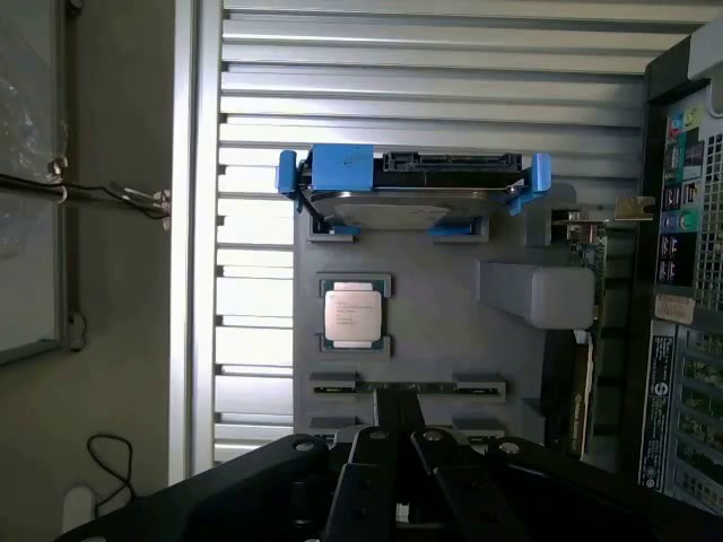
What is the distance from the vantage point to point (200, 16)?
35.2 centimetres

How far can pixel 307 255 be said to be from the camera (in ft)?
1.130

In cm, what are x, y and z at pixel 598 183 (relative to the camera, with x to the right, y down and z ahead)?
(18.6, -7.3, 34.6)

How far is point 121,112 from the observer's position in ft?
3.834

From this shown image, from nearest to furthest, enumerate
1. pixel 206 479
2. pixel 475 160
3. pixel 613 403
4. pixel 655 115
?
pixel 206 479 → pixel 475 160 → pixel 655 115 → pixel 613 403

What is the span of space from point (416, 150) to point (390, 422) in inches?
10.57

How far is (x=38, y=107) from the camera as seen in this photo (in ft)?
3.463

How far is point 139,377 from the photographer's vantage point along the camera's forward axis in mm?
1203

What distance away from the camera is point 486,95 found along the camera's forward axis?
1.132 feet

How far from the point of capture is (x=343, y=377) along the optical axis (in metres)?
0.333

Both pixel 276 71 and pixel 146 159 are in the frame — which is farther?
pixel 146 159

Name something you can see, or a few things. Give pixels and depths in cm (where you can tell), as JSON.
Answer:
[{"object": "ram", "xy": [407, 387]}, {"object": "processor chip", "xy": [353, 313], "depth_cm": 33.1}, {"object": "grey block", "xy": [537, 294], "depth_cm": 20.7}, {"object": "grey holder", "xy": [452, 340], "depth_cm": 34.4}]

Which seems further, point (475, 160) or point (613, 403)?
point (613, 403)

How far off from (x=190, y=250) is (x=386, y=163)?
0.220 metres

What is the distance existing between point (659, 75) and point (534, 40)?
0.092 m

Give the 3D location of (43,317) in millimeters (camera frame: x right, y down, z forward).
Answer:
(-777, 102, 1078)

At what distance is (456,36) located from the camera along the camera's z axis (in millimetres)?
344
